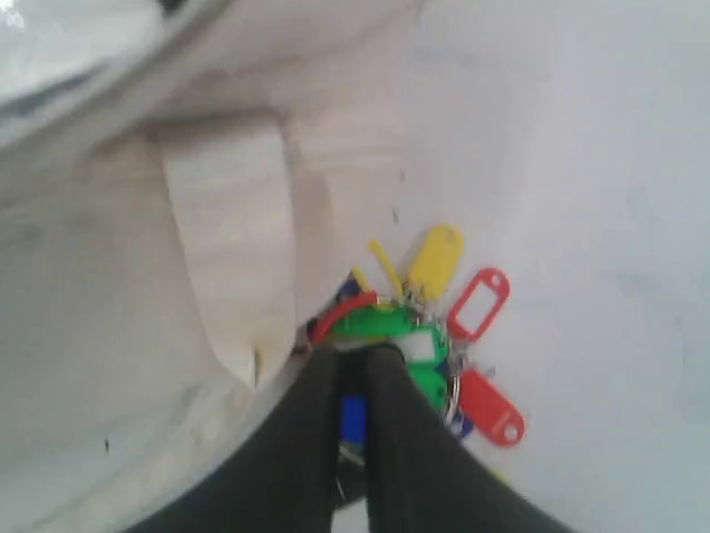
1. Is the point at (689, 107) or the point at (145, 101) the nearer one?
The point at (145, 101)
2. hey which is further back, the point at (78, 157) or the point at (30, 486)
The point at (30, 486)
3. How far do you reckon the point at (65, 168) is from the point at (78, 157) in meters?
0.007 meters
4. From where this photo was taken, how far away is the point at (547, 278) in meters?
0.347 meters
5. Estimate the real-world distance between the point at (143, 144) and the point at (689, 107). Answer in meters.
0.364 meters
